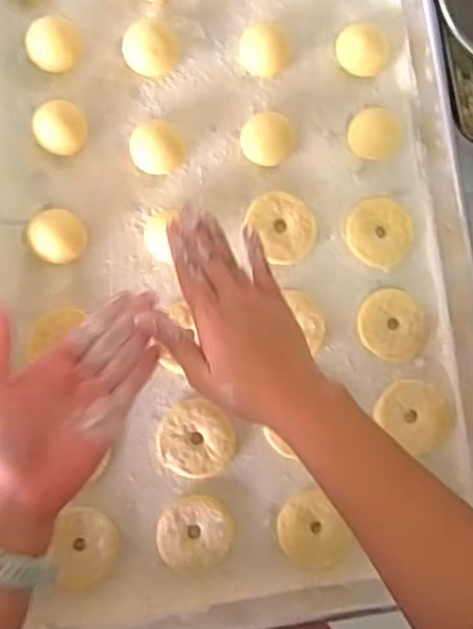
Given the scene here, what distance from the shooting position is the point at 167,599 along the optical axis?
1.609ft

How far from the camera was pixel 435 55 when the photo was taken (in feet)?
1.724

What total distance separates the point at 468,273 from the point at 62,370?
0.329 m

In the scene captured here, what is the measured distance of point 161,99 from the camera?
20.74 inches

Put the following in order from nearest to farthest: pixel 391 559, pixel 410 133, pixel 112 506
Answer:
pixel 391 559
pixel 112 506
pixel 410 133

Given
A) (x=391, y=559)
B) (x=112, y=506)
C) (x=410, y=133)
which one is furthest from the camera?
(x=410, y=133)

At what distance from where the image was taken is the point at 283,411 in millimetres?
407

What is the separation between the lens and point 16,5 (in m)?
0.512

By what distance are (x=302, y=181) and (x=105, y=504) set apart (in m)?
0.315

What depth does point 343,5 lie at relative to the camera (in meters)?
0.560

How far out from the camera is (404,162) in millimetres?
559

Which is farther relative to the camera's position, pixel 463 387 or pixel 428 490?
pixel 463 387

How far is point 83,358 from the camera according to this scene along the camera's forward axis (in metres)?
0.416

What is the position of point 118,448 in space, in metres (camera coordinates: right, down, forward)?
(-0.095, 0.107, 0.502)

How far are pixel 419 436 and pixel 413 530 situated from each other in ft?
0.531

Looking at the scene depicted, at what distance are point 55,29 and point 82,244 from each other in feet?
0.565

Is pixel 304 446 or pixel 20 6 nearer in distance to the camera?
pixel 304 446

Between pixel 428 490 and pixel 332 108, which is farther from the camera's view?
pixel 332 108

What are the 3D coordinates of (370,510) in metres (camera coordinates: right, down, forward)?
(0.081, 0.119, 0.391)

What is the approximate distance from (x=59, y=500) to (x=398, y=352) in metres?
0.300

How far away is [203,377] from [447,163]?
0.278 metres

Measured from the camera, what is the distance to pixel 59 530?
0.485 meters

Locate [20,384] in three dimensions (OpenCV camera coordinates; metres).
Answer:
(-0.135, 0.043, 0.388)
